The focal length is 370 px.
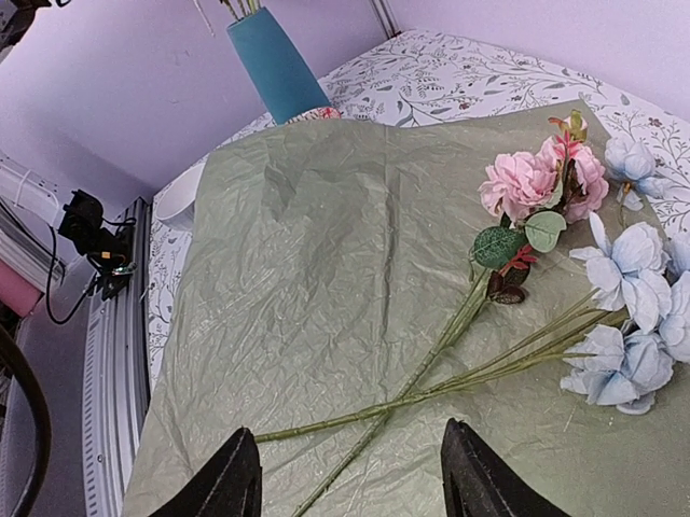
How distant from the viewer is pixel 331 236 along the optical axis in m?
0.368

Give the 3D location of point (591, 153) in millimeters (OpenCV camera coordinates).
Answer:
(207, -88, 256)

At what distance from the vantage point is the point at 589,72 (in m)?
0.401

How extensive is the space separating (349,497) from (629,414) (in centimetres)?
20.0

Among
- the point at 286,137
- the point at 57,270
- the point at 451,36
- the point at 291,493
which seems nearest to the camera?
the point at 291,493

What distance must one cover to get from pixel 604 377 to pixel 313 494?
0.715ft

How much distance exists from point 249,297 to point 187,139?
552 millimetres

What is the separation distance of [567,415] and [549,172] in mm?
183

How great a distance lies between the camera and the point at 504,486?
60mm

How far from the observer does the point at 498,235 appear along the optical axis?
0.267 metres

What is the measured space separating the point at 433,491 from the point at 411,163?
0.327 m

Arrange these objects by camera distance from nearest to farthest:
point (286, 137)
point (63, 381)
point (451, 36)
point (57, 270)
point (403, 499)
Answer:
point (403, 499)
point (286, 137)
point (63, 381)
point (451, 36)
point (57, 270)

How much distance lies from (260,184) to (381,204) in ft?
0.470

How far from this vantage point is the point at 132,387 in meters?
0.391

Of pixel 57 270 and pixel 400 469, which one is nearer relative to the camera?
pixel 400 469

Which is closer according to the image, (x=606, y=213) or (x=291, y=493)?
(x=291, y=493)

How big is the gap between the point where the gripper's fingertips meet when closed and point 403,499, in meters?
0.159

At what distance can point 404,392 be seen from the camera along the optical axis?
25.7 centimetres

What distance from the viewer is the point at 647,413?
0.551ft

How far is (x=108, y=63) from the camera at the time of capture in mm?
573

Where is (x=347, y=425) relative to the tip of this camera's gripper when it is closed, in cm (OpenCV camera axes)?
(-0.1, 7.7, 16.8)

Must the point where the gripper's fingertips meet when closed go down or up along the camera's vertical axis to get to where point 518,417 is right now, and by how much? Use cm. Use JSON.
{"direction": "down", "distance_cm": 5.4}

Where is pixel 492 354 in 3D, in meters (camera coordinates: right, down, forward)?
(0.106, 0.072, 0.249)

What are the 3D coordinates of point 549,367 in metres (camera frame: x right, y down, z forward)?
(0.142, 0.078, 0.224)

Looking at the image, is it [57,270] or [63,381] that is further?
[57,270]

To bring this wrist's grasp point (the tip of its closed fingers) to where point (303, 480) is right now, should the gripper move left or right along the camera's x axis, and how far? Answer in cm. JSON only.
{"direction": "left", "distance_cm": 3.5}

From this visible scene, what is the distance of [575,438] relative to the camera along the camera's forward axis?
181 millimetres
